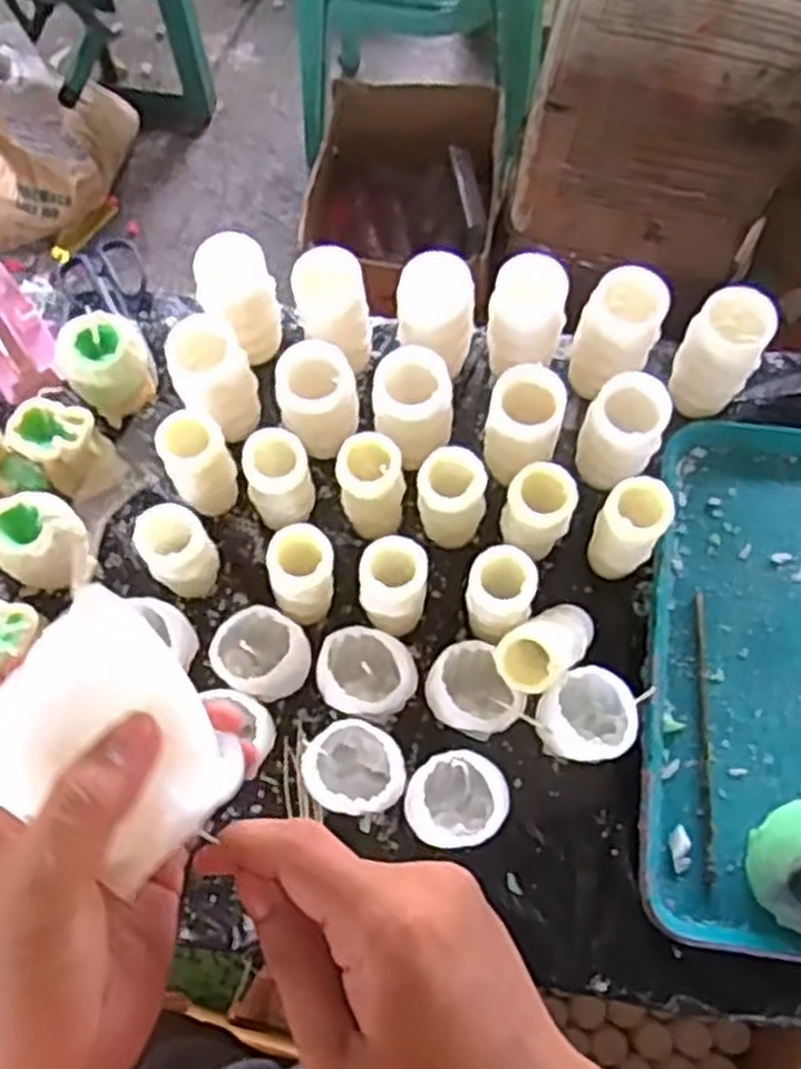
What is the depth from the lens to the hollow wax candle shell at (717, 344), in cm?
75.1
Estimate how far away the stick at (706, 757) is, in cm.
72.2
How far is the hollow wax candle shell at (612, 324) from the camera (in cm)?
75.4
